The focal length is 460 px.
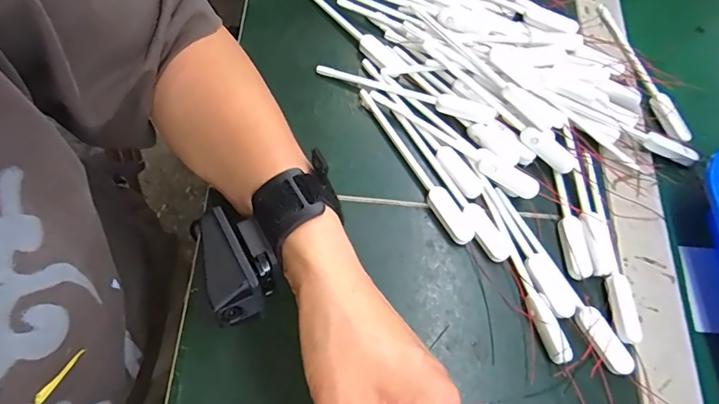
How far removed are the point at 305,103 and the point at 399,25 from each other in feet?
0.348

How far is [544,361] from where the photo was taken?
0.311 m

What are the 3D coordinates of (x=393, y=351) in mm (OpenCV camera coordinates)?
(16, 69, 215)

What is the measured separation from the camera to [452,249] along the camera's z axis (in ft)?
1.118

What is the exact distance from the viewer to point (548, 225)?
356 millimetres

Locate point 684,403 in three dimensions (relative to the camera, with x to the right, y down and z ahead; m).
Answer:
(0.208, 0.130, 0.311)

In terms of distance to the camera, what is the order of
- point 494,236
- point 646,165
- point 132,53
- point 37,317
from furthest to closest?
point 646,165, point 494,236, point 132,53, point 37,317

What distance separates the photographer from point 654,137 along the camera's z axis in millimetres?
371

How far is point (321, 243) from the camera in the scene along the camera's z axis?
23.4 centimetres

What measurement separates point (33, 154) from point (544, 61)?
1.157 ft

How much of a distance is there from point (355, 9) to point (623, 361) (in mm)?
338

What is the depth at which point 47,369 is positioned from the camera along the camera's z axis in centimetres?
24.6

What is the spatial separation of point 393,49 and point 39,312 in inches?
12.34

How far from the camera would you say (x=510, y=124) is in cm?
36.4

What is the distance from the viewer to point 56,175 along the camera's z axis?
239mm

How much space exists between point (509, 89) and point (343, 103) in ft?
0.416

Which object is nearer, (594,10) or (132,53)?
(132,53)

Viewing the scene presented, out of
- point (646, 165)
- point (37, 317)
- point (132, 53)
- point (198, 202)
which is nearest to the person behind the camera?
point (37, 317)

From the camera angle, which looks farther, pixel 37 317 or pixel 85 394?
pixel 85 394

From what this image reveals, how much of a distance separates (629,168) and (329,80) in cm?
24.5

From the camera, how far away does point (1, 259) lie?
206mm

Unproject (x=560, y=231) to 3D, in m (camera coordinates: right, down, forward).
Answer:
(0.145, 0.021, 0.346)
